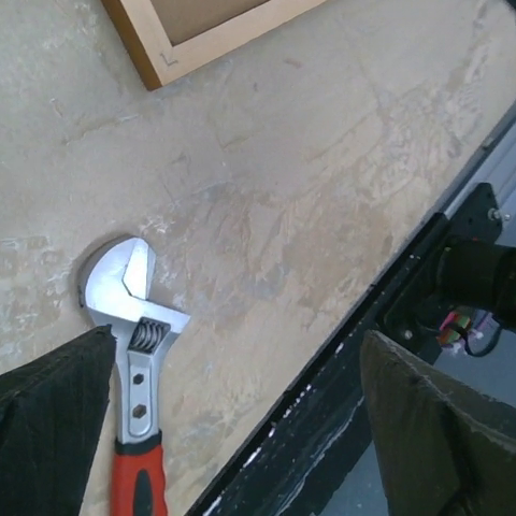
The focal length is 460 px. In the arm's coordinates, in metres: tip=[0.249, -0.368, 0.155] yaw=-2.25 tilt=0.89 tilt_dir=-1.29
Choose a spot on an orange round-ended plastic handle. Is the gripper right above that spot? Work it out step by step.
Orange round-ended plastic handle: at (137, 486)
Spot straight below the gripper: (111, 277)
Offset right in the image ≈ 0.011 m
Offset up in the image ≈ -0.130 m
Image right, in the arm's axes = (cos(yaw), sin(yaw)) = (cos(-2.25), sin(-2.25)) = (-0.628, -0.778)
Image up, in the arm's axes = (-sin(yaw), cos(yaw)) = (0.778, -0.628)
Move = offset right × image right + offset up × image up = 0.011 × (-0.628, -0.778) + (-0.130) × (0.778, -0.628) = (-0.108, 0.073) m
Target = tip + move = (0.249, -0.368) + (-0.108, 0.073) = (0.141, -0.295) m
Distance to move = √((-0.108)² + 0.073²) = 0.130 m
Lined up (within 0.02 m)? 0.130 ≥ 0.02, so no
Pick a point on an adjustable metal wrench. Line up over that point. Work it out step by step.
Adjustable metal wrench: at (146, 325)
Spot straight below the gripper: (111, 277)
Offset right in the image ≈ 0.020 m
Offset up in the image ≈ -0.030 m
Image right, in the arm's axes = (cos(yaw), sin(yaw)) = (cos(-2.25), sin(-2.25)) = (-0.628, -0.778)
Image up, in the arm's axes = (-sin(yaw), cos(yaw)) = (0.778, -0.628)
Move = offset right × image right + offset up × image up = 0.020 × (-0.628, -0.778) + (-0.030) × (0.778, -0.628) = (-0.036, 0.003) m
Target = tip + move = (0.249, -0.368) + (-0.036, 0.003) = (0.213, -0.365) m
Distance to move = √((-0.036)² + 0.003²) = 0.036 m
Lined up before the move (within 0.02 m)? 0.036 ≥ 0.02, so no
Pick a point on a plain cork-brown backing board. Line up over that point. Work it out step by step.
Plain cork-brown backing board: at (213, 27)
Spot straight below the gripper: (111, 277)
Offset right in the image ≈ 0.062 m
Offset up in the image ≈ 0.139 m
Image right, in the arm's axes = (cos(yaw), sin(yaw)) = (cos(-2.25), sin(-2.25)) = (-0.628, -0.778)
Image up, in the arm's axes = (-sin(yaw), cos(yaw)) = (0.778, -0.628)
Move = offset right × image right + offset up × image up = 0.062 × (-0.628, -0.778) + 0.139 × (0.778, -0.628) = (0.069, -0.136) m
Target = tip + move = (0.249, -0.368) + (0.069, -0.136) = (0.318, -0.504) m
Distance to move = √(0.069² + (-0.136)²) = 0.153 m
Lined up before the move (within 0.02 m)? 0.153 ≥ 0.02, so no
